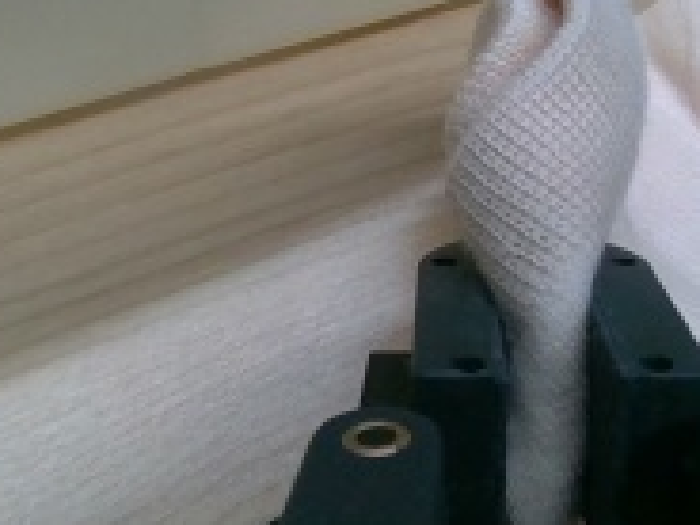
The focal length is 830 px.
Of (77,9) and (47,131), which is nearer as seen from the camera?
(77,9)

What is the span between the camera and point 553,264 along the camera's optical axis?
8.8 cm

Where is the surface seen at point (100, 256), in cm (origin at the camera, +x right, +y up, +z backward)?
(-4.0, 0.1, -14.1)

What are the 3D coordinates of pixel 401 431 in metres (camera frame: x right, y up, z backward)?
(0.005, -0.015, -0.072)

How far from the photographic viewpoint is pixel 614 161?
0.089m

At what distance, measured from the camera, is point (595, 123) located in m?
0.087

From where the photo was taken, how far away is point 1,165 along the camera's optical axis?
0.148 metres

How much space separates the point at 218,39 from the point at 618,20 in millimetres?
84

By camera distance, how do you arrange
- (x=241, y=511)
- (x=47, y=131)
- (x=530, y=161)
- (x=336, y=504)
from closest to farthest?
(x=336, y=504)
(x=530, y=161)
(x=241, y=511)
(x=47, y=131)

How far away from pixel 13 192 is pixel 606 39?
0.336ft

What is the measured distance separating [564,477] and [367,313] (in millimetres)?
59

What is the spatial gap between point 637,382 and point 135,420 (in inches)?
3.15

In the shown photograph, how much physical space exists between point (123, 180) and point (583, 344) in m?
0.092

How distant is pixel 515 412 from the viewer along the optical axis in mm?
89

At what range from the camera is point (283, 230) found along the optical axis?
0.484ft

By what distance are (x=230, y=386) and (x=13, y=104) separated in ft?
0.195

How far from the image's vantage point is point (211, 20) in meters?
0.148

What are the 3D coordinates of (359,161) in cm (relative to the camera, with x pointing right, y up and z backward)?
(0.2, 1.9, -15.8)

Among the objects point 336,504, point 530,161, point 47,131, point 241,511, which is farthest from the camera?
point 47,131

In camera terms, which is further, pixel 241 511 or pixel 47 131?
pixel 47 131

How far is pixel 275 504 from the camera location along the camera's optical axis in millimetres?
122

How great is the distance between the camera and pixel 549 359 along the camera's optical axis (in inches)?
3.50

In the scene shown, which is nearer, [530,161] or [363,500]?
[363,500]
